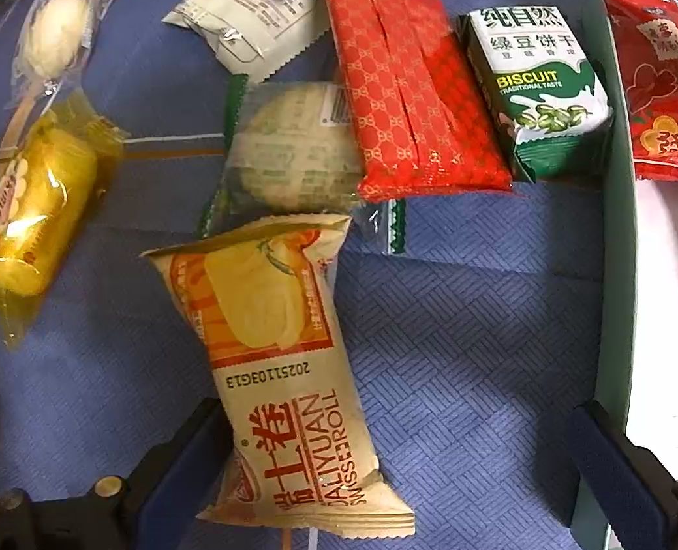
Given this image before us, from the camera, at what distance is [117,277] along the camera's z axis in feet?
0.497

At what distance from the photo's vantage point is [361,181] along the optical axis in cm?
11.8

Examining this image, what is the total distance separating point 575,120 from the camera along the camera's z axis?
0.346 feet

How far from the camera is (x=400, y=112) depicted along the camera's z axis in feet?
0.382

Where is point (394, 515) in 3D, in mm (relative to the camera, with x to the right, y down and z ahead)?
(13, 66, 95)

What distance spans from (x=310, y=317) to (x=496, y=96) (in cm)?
9.3

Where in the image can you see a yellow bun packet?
(31,210)

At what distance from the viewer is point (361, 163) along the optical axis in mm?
111

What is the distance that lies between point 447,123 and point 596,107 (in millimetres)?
52

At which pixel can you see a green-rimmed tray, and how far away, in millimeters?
(612, 229), 110 millimeters

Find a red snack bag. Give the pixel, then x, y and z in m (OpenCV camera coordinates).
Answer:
(671, 86), at (0.114, -0.069, 0.093)

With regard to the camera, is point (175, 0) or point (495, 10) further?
point (175, 0)

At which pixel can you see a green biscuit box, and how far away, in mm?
(540,92), 108 mm

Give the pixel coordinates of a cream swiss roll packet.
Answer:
(286, 379)

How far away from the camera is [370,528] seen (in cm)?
9.4

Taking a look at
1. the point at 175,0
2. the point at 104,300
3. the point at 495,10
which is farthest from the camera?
the point at 175,0

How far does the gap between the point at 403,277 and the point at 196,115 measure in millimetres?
114

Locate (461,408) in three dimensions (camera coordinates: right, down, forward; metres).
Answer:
(0.039, 0.043, 0.120)

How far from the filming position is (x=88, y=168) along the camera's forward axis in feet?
0.493

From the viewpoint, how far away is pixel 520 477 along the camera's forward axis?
0.111 metres

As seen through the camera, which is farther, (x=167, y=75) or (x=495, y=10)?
(x=167, y=75)

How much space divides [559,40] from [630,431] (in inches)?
5.69

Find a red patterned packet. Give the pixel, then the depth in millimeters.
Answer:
(410,86), 121 millimeters
